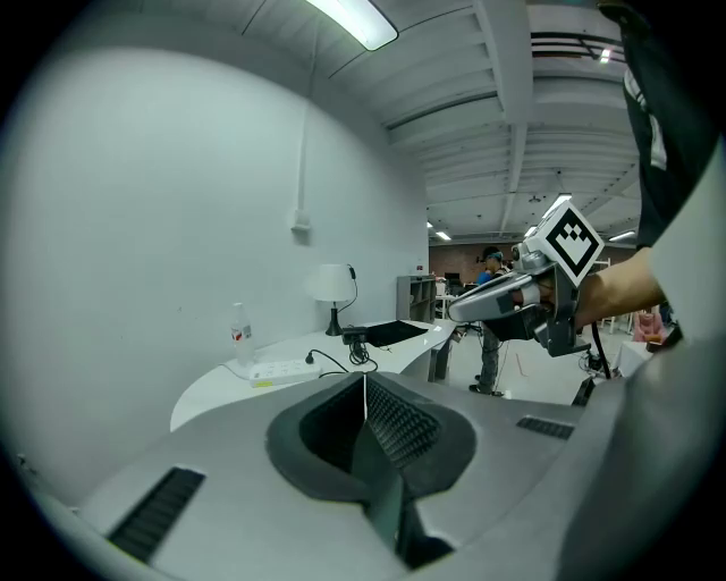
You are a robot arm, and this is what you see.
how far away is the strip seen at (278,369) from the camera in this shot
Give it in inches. Close to 18.6 in.
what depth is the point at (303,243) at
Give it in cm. It's roughly 80.8 cm from the lens.
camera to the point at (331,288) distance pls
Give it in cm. It's 75.9 cm away.
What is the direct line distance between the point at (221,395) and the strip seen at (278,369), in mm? It comes to 184 mm.
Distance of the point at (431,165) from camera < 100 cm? No.
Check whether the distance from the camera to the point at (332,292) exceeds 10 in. Yes.
